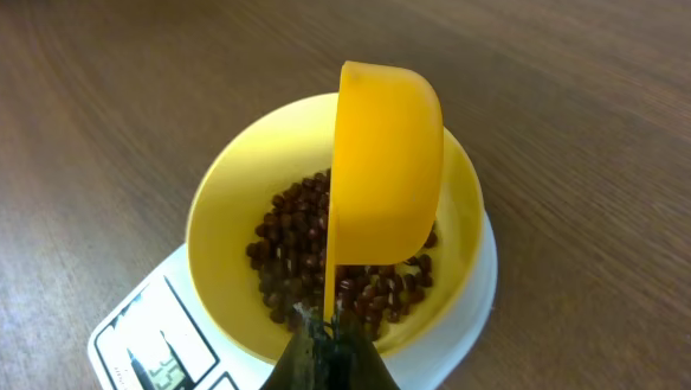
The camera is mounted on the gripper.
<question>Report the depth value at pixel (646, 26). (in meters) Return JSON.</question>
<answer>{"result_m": 0.277}</answer>
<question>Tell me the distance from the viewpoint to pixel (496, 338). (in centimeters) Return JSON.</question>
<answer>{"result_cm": 19.8}</answer>
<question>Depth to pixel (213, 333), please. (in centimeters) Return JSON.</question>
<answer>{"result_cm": 20.1}</answer>
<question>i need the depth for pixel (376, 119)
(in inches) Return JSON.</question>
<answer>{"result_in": 3.9}</answer>
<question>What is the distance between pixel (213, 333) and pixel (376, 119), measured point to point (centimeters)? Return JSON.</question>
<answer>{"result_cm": 15.8}</answer>
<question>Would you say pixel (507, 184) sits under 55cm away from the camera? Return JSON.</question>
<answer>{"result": true}</answer>
